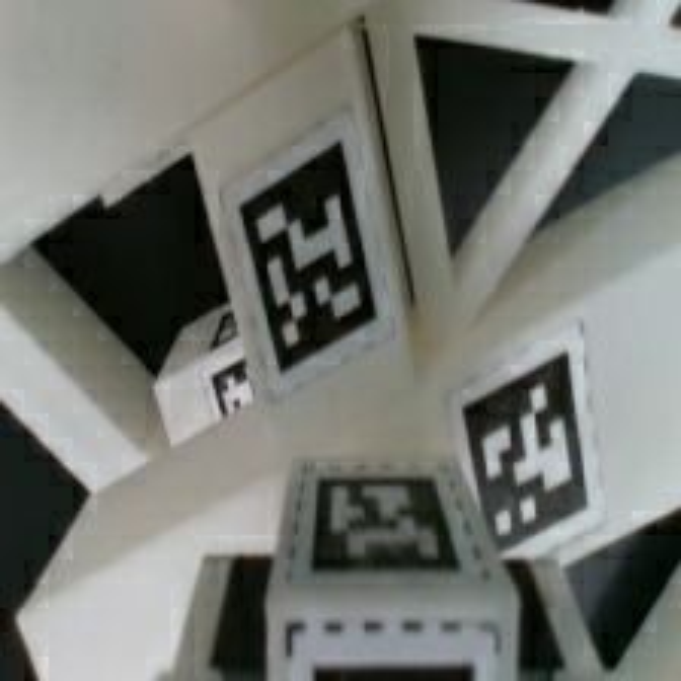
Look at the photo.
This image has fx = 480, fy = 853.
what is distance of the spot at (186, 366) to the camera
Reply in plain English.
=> From the viewpoint of this photo, the spot at (186, 366) is 16.3 cm away.
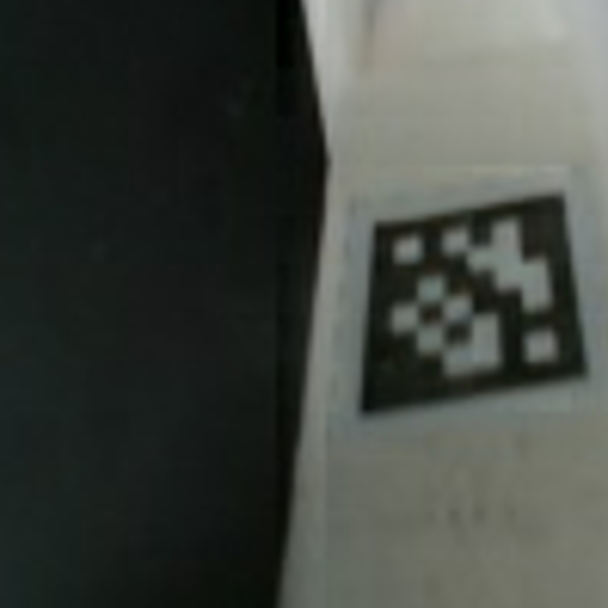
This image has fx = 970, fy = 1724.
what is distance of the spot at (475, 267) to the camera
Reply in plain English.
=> From the viewpoint of this photo, the spot at (475, 267) is 8.7 cm away.
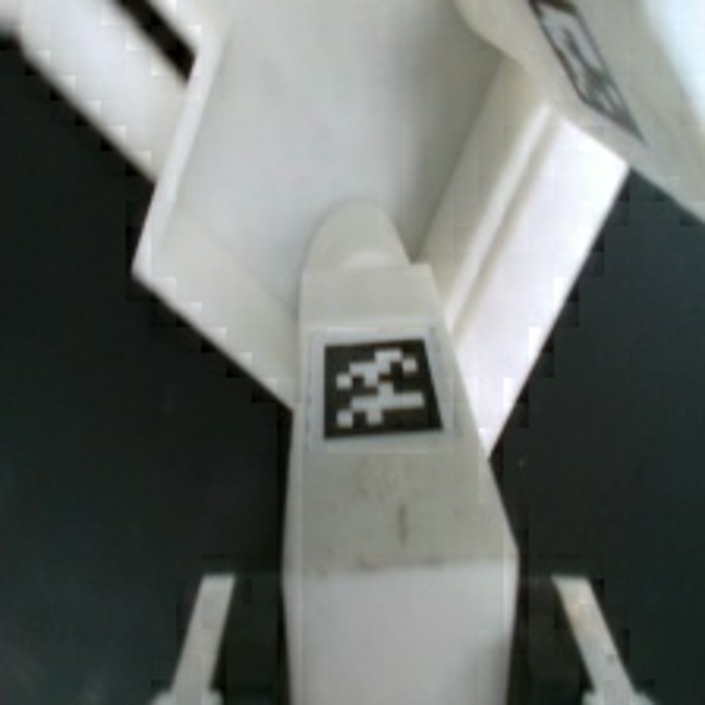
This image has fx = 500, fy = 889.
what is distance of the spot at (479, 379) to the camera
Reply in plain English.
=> From the viewpoint of this photo, the spot at (479, 379) is 13.1 cm away.
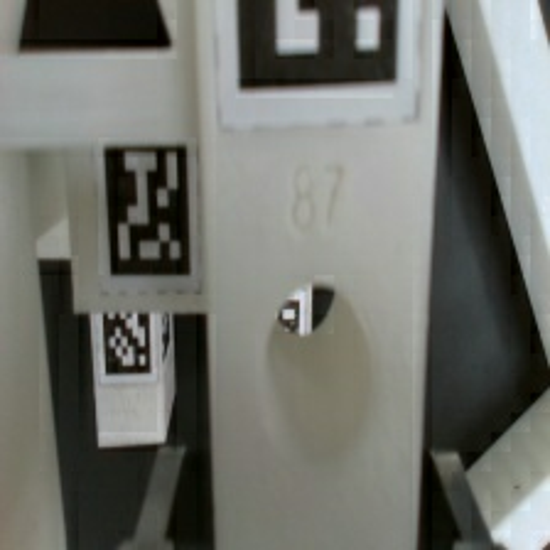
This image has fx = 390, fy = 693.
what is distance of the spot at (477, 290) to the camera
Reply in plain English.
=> From the viewpoint of this photo, the spot at (477, 290) is 20.7 cm away.
